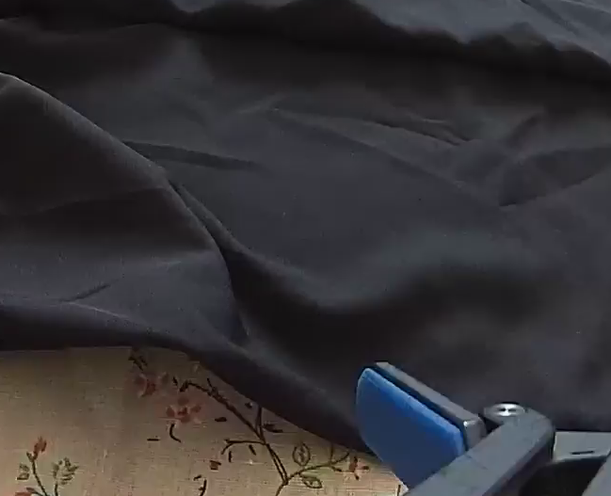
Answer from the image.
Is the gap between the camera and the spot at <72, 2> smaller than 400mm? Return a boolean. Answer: True
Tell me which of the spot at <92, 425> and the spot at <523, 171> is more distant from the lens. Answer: spot at <523, 171>
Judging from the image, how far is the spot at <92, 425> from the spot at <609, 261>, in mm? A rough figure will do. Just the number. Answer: 212
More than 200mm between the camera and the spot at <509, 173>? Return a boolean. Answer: True
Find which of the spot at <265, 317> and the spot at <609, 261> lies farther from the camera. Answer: spot at <609, 261>
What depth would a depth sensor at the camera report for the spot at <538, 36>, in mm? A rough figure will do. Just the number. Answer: 344
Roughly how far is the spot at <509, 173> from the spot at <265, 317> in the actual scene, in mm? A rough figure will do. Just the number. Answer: 135
